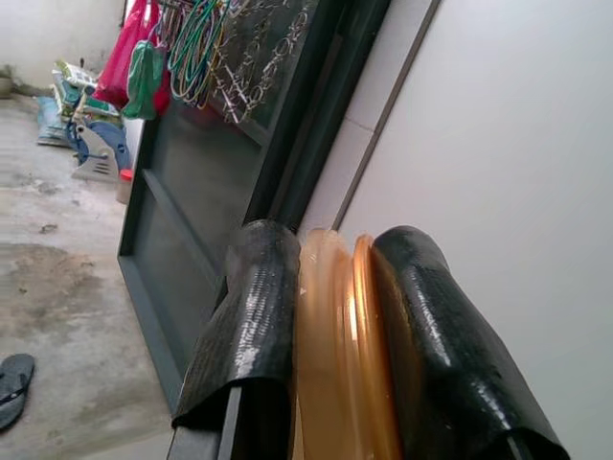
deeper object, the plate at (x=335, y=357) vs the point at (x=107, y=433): the point at (x=107, y=433)
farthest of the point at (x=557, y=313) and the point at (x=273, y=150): the point at (x=273, y=150)
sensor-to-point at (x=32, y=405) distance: 95.8 centimetres
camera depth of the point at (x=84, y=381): 105.6 centimetres
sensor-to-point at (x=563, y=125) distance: 40.1 centimetres
